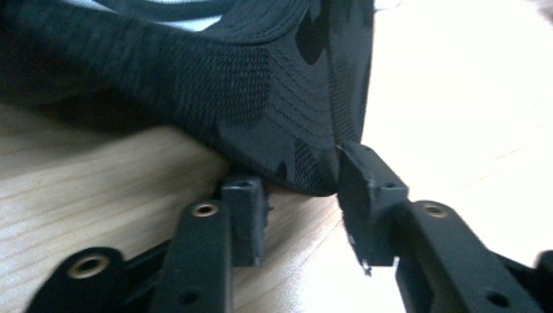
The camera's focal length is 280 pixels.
Operator: Which of the spot at column 419, row 217 or the spot at column 145, row 114 is the shorter distance from the camera? Tell me briefly.
Robot: The spot at column 419, row 217, it seems.
Operator: Which of the spot at column 30, row 174 or the spot at column 189, row 228 is the shorter distance from the camera? Tell me briefly.
Robot: The spot at column 189, row 228, it seems.
Operator: Which of the spot at column 496, row 26 or the spot at column 421, row 204 is the shorter distance from the camera? Tell me briefly.
Robot: The spot at column 421, row 204, it seems.
Operator: How far is the spot at column 17, row 239 from where the picture was taken? Answer in a sentence.
Robot: It's about 9.2 centimeters away.
Operator: Find the distance between the spot at column 496, row 26 and the spot at column 421, row 204. Tell me briefly.
Robot: Estimated: 27.1 centimeters.
